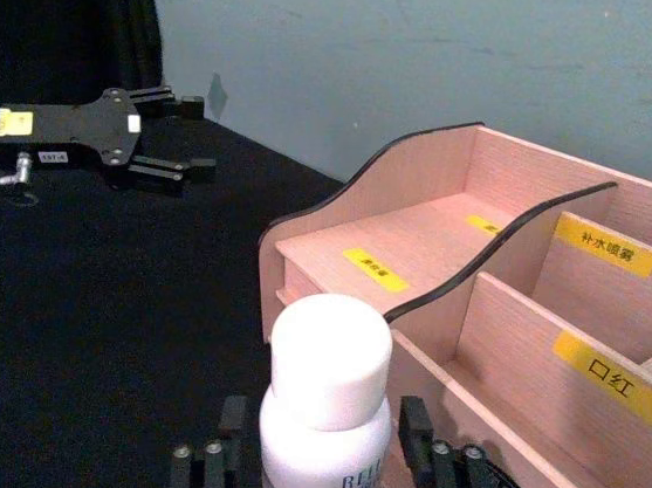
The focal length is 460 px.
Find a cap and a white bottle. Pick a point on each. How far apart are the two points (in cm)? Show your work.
Cap: pixel (330, 339), depth ≈ 12.9 cm
White bottle: pixel (324, 419), depth ≈ 12.9 cm
Difference in the image plane ≈ 2.3 cm
Depth difference = 12.9 - 12.9 = 0.0 cm
Straight-line distance = √(difference in the image plane² + depth difference²) = √(2.3² + 0.0²) = 2.3 cm
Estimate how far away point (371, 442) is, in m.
0.141
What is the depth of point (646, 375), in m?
0.174
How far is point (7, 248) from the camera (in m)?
0.441
